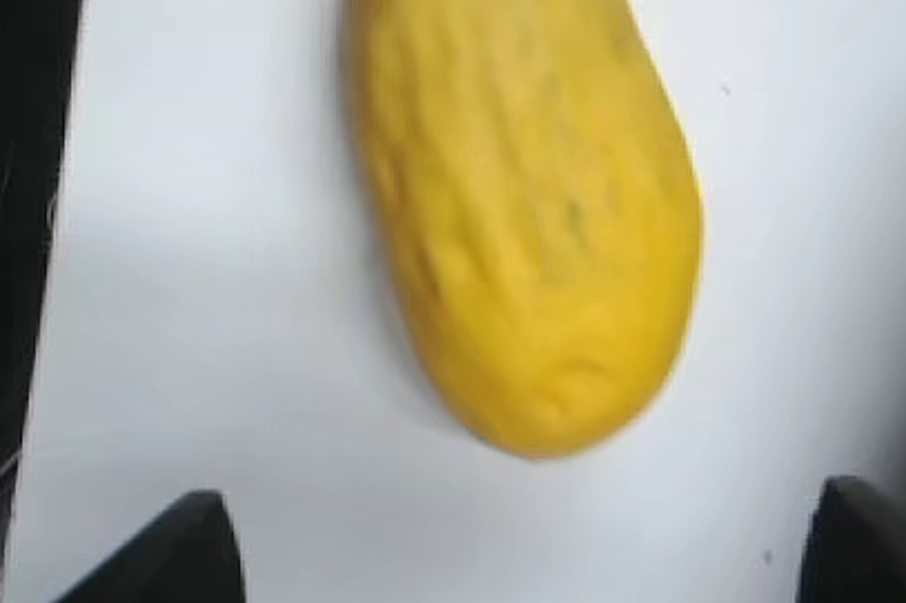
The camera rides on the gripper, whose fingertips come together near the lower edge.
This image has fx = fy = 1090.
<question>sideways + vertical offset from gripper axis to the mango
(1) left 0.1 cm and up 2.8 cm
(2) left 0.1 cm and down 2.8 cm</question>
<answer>(1) left 0.1 cm and up 2.8 cm</answer>
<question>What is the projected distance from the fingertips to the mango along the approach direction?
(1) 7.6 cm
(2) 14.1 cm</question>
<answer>(1) 7.6 cm</answer>
